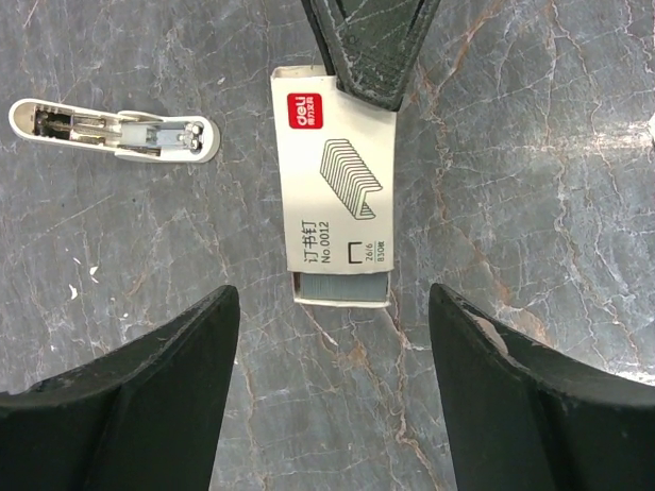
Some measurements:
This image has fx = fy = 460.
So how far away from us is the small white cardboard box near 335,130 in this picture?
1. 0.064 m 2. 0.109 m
2.
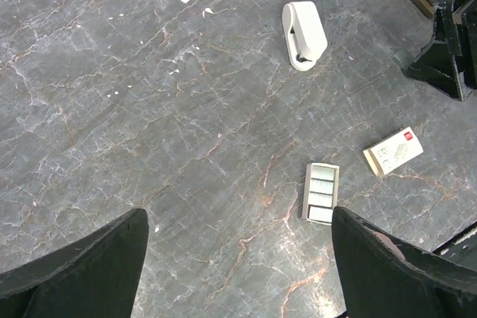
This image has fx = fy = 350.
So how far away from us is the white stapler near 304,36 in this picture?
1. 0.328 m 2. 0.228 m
1.
